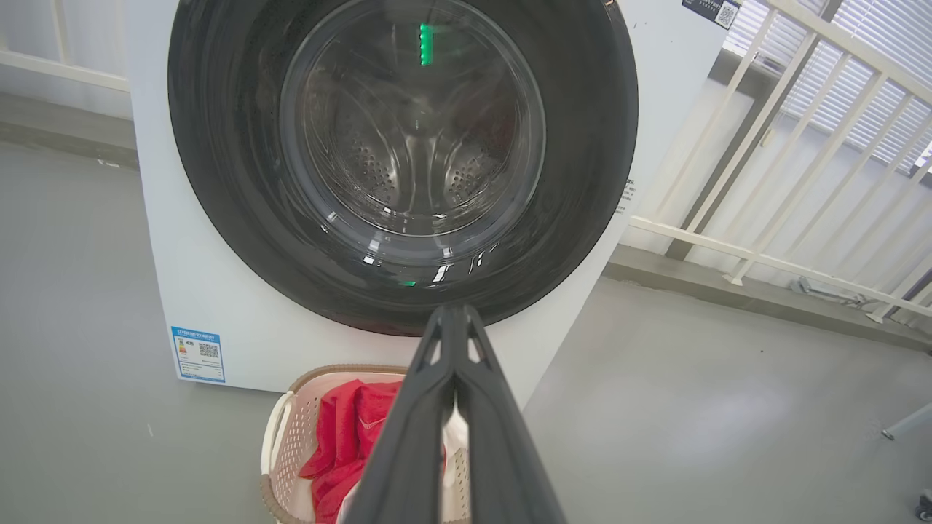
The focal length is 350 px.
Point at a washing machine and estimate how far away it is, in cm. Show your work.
Location: (403, 148)
Opposite edges: (145, 202), (636, 202)
Span in the image = 636 - 145 = 491 px
Actual span ≈ 59.7 cm
Depth = focal length × actual span / span in the image = 350 × 59.7 / 491 = 42.6 cm
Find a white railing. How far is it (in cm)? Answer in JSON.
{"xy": [752, 252], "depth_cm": 158.3}
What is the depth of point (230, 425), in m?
0.515
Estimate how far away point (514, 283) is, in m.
0.498
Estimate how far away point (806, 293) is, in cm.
177.6
